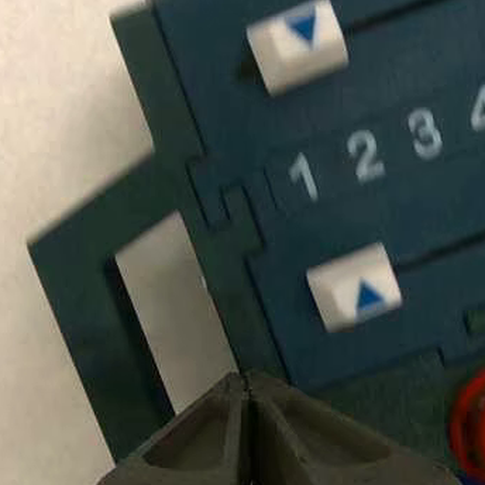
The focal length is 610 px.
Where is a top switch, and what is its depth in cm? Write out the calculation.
Pixel: (296, 40)
Edge pixels: (257, 62), (340, 29)
Size in the image = √((340 - 257)² + (62 - 29)²) = 89 px
Actual size ≈ 1.8 cm
Depth = focal length · actual size / size in the image = 610 · 1.8 / 89 = 12.3 cm
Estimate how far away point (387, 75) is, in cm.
14.0
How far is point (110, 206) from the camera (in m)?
0.142
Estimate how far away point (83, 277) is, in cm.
14.4
